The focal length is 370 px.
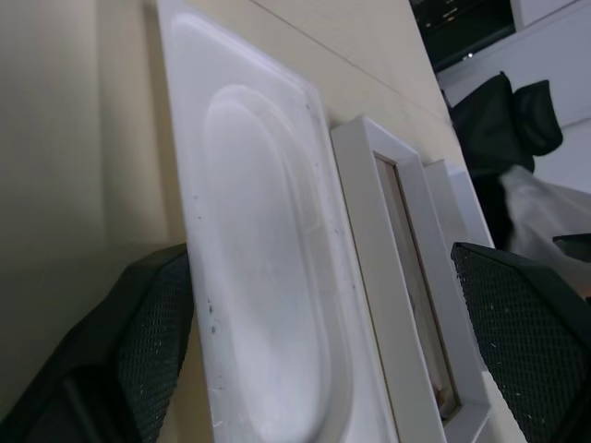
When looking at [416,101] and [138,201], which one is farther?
[416,101]

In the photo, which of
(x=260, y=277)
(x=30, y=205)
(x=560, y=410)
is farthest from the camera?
(x=260, y=277)

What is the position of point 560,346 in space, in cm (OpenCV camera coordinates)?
(4.5, 2.1, 6.0)

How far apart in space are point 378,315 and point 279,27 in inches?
6.62

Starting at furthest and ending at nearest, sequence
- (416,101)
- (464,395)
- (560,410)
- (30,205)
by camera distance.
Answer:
1. (416,101)
2. (464,395)
3. (30,205)
4. (560,410)

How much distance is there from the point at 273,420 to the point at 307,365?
2.7 cm

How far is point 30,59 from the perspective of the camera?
0.091 metres

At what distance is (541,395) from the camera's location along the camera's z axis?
0.065m

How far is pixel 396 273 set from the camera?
180 millimetres

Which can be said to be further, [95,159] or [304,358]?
[304,358]

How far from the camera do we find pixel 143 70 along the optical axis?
0.117 m

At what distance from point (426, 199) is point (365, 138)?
3.83 inches

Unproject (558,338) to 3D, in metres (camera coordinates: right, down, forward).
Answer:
(0.045, 0.020, 0.061)

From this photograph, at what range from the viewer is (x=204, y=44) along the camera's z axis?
0.136 meters

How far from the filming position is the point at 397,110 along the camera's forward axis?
0.360 metres

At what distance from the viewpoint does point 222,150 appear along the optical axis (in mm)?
128

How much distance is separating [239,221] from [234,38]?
0.273ft

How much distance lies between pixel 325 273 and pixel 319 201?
0.111 feet

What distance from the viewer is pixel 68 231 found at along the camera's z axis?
84 millimetres

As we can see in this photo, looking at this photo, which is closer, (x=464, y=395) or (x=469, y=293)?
(x=469, y=293)

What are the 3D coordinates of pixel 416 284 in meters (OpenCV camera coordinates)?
(0.083, 0.042, 0.247)

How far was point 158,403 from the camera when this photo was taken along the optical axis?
2.72 inches
